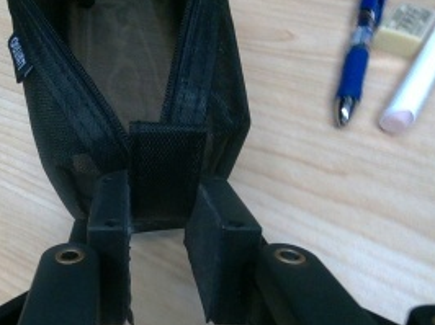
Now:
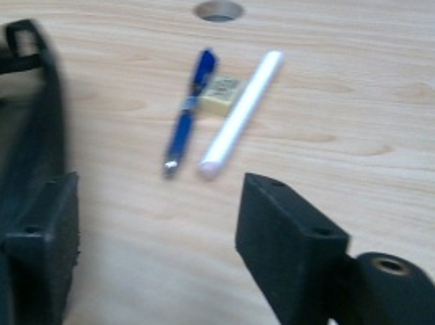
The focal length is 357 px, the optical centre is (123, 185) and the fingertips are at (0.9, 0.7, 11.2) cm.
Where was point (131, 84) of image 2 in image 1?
[274, 10]
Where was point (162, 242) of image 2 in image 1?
[338, 202]
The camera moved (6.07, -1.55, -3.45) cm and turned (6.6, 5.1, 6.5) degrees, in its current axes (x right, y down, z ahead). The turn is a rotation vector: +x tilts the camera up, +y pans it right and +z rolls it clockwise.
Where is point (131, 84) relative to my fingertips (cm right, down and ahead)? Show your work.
Same point in image 1: (274, 10)
Lens distortion: small
With the camera's turn undone = (274, 10) rotated by (-6.6, -5.1, -6.5) degrees = (215, 50)
Disparity in x = 215 - 131 = 84 px
Pixels from centre = 215 - 123 = 92 px
Depth = (focal length × move right - pixels from centre × move ahead) / disparity = (357 × 6.07 - 92 × (-3.45)) / 84 = (2166.99 - (-317.4)) / 84 = 2484.39 / 84 = 29.6 cm
Right of the camera = (x - centre x) × depth / focal length = (131 - 123) × 29.6 / 357 = 0.7 cm
Down from the camera = (y - centre y) × depth / focal length = (84 - 185) × 29.6 / 357 = -8.4 cm
From the fingertips = (right, down, depth) - fingertips = (0.7, -8.4, 29.6) - (0.9, 0.7, 11.2) = (-0.2, -9.1, 18.4) cm
Is that point where the fingertips would close? no
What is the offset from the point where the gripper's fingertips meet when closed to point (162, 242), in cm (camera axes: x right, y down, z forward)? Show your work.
Same point in image 1: (338, 202)
Lens distortion: small
With the camera's turn undone = (338, 202) rotated by (-6.6, -5.1, -6.5) degrees = (301, 220)
Disparity in x = 301 - 162 = 139 px
Pixels from centre = 301 - 123 = 178 px
Depth = (focal length × move right - pixels from centre × move ahead) / disparity = (357 × 6.07 - 178 × (-3.45)) / 139 = (2166.99 - (-614.1)) / 139 = 2781.09 / 139 = 20.0 cm
Right of the camera = (x - centre x) × depth / focal length = (162 - 123) × 20.0 / 357 = 2.2 cm
Down from the camera = (y - centre y) × depth / focal length = (242 - 185) × 20.0 / 357 = 3.2 cm
From the fingertips = (right, down, depth) - fingertips = (2.2, 3.2, 20.0) - (0.9, 0.7, 11.2) = (1.3, 2.5, 8.8) cm
Is that point where the fingertips would close? no
